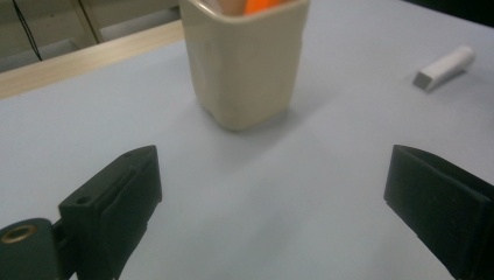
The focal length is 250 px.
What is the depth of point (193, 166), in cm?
20.9
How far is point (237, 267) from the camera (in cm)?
15.9
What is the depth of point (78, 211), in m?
0.058
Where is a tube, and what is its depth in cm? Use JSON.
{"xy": [445, 68], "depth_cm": 28.3}
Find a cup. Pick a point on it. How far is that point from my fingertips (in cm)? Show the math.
Where the fingertips would meet: at (270, 154), depth ~ 11.2 cm
Cup: at (244, 62), depth ~ 17.5 cm
Ahead = object depth - fingertip depth = 17.5 - 11.2 = 6.3 cm
Right of the fingertips ~ -1.2 cm
Down from the fingertips ~ -6.0 cm
Total distance = sqrt(ahead**2 + right**2 + down**2) = sqrt(6.3**2 + (-1.2)**2 + (-6.0)**2) = 8.8 cm
